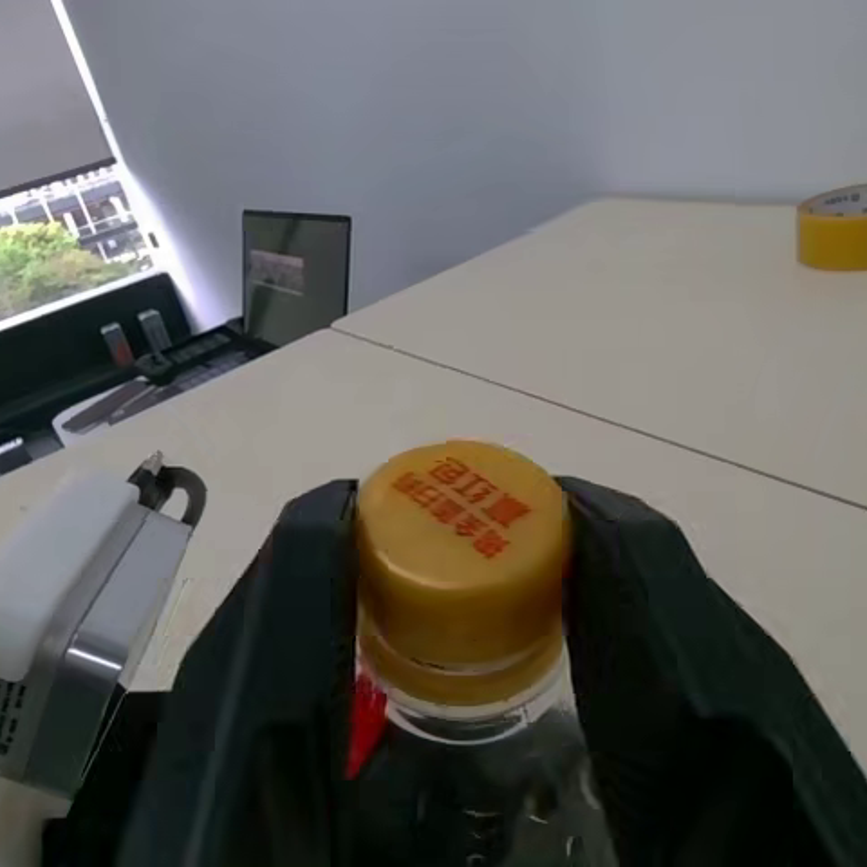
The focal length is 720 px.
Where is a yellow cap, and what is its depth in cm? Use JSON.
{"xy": [463, 522], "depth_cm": 8.6}
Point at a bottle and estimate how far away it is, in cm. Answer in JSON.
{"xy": [474, 676], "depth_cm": 8.6}
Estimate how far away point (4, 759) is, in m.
0.10
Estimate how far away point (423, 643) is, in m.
0.08
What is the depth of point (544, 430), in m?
0.42
